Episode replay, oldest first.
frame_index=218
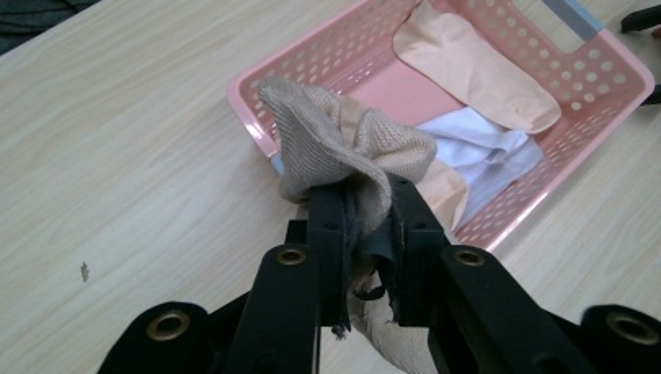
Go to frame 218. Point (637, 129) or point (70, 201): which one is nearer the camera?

point (70, 201)

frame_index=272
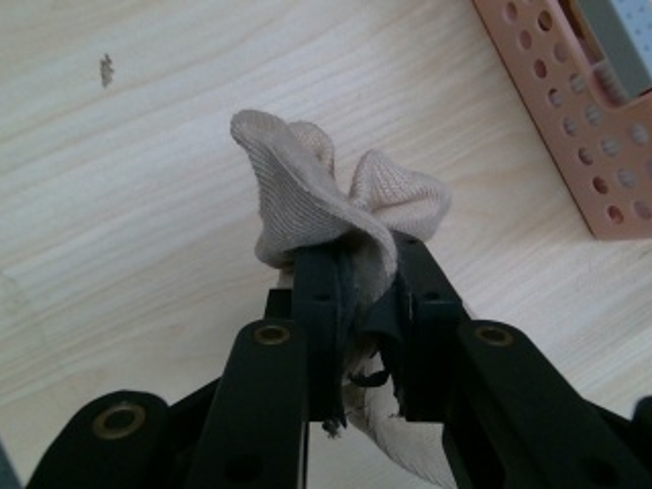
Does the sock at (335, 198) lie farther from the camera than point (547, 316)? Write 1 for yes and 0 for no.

0

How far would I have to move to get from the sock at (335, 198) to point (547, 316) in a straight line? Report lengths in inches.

~7 inches

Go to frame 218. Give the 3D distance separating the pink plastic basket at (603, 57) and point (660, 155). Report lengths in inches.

~6 inches

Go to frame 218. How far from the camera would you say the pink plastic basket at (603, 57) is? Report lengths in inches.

~12 inches

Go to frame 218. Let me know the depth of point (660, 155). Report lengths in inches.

~15 inches

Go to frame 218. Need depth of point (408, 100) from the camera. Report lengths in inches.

~14 inches

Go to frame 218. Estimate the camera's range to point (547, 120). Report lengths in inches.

~14 inches

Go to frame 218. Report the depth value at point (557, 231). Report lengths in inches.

~14 inches

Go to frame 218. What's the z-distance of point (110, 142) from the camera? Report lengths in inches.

~12 inches

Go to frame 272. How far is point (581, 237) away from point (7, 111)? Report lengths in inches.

~11 inches

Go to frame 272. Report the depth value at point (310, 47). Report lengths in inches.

~9 inches

